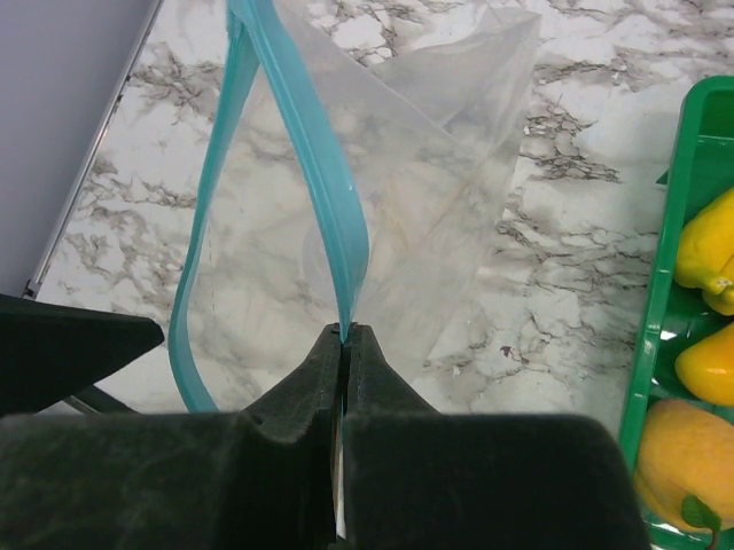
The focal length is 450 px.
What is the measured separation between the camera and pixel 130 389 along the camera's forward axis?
47.7 cm

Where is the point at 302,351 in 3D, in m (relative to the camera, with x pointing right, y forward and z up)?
(-0.065, 0.429, -0.070)

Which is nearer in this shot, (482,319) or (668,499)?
(668,499)

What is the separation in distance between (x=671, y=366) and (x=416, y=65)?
13.60 inches

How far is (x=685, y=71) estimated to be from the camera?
37.2 cm

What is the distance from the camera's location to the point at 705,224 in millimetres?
318

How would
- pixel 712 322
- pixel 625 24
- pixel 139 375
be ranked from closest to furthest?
pixel 712 322 → pixel 625 24 → pixel 139 375

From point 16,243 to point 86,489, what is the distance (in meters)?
0.665

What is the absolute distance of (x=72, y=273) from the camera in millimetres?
520

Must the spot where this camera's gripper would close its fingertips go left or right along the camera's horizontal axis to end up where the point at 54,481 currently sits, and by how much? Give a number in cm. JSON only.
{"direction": "left", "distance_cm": 1.6}

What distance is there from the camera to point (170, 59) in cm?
52.5

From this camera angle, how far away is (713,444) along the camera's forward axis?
27.0 cm

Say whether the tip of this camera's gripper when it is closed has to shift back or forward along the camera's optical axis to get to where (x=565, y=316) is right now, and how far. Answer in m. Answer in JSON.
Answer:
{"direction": "forward", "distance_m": 0.221}

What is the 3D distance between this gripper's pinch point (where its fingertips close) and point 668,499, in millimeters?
256

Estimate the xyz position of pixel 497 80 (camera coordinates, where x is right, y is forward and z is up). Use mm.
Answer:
(117, 413, 183)

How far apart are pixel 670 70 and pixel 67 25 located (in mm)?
629

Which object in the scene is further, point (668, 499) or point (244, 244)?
point (244, 244)

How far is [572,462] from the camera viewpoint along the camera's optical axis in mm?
31

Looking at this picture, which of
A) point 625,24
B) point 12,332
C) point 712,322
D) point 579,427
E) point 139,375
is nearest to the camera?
point 579,427

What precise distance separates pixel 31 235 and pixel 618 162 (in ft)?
2.172

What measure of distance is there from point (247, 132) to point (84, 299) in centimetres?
26.9

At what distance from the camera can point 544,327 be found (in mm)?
374

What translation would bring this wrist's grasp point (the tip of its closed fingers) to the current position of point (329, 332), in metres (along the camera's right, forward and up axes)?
(-0.006, -0.015, 0.003)

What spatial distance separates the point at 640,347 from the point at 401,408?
28.1cm

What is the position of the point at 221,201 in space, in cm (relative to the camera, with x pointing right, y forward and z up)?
(-15.8, 47.7, 8.2)

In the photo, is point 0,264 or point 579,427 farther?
point 0,264

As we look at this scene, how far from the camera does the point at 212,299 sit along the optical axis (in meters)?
0.464
